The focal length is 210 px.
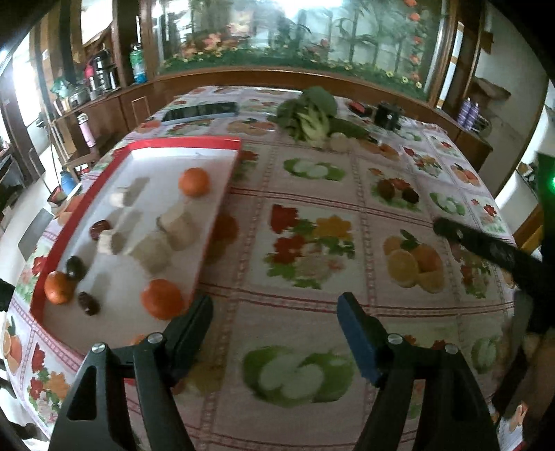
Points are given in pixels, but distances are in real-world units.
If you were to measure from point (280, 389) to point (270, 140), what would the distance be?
328mm

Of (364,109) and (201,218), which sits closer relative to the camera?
(201,218)

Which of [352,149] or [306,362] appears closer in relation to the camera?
[306,362]

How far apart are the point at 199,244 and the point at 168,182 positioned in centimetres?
11.5

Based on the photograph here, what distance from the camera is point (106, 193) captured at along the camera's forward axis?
23.1 centimetres

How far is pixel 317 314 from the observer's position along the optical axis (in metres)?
0.16

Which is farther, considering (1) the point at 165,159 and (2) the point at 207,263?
(1) the point at 165,159

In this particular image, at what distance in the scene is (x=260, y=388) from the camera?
12.7 cm

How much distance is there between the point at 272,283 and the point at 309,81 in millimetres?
1188

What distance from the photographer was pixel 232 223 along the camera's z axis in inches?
8.39

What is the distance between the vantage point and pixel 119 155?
0.25 meters

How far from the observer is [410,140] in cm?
38.9

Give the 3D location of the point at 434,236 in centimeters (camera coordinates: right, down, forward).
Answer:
(21.0, -0.3, 22.1)

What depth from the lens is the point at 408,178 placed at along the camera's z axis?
291 millimetres

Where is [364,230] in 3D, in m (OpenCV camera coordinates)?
(0.099, -0.009, 0.218)

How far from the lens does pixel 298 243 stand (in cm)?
20.4
